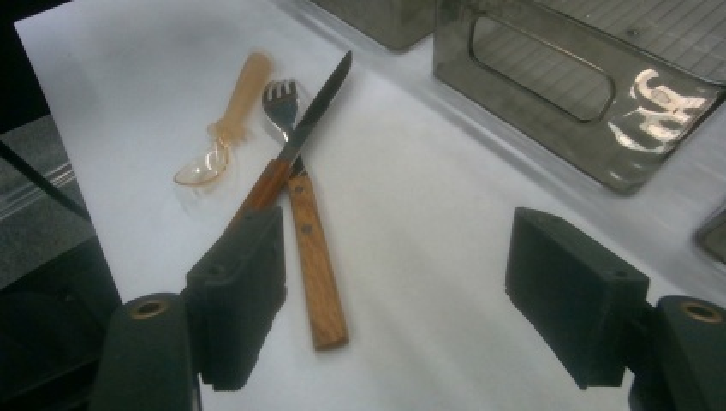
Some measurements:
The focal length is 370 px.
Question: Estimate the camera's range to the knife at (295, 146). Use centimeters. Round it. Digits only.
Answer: 23

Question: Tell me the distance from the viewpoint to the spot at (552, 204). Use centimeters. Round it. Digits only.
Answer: 20

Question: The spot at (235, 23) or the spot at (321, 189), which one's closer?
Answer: spot at (321, 189)

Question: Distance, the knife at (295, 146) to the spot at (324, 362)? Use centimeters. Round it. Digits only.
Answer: 12

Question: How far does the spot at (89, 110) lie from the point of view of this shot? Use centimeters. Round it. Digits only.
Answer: 29

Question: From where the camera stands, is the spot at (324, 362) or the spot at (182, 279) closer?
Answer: spot at (324, 362)

